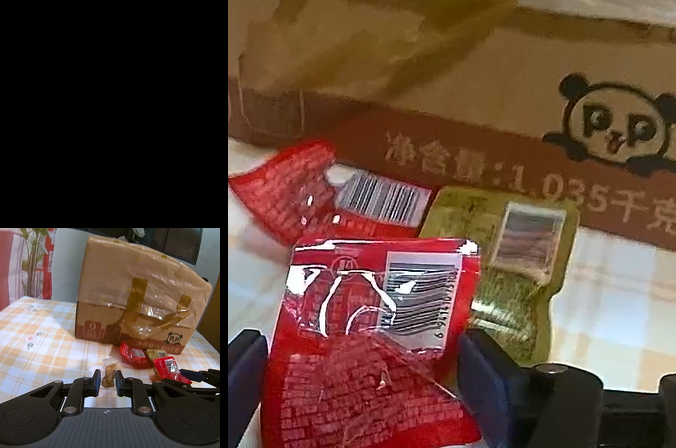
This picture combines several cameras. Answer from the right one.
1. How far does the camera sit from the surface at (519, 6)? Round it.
approximately 19cm
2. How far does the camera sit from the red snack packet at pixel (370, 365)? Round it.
approximately 13cm
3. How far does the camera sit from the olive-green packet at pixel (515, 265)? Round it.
approximately 21cm
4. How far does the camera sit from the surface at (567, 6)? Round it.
approximately 19cm
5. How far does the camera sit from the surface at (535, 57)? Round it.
approximately 21cm
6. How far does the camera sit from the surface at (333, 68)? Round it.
approximately 24cm
